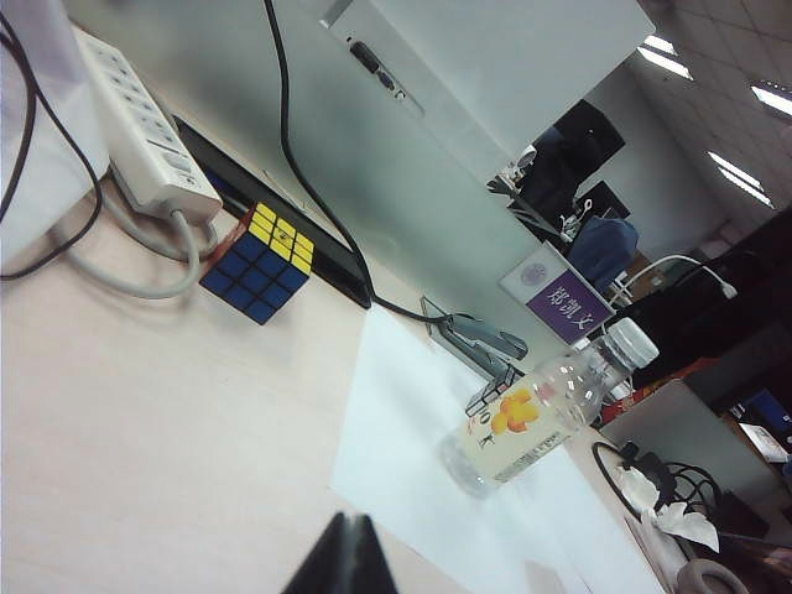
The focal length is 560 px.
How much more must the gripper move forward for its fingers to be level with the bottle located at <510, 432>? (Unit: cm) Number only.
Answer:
30.4
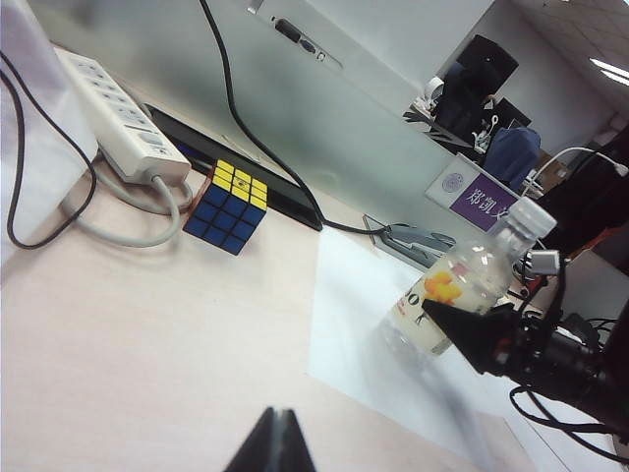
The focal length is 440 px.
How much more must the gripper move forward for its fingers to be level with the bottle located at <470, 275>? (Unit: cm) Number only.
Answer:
30.3
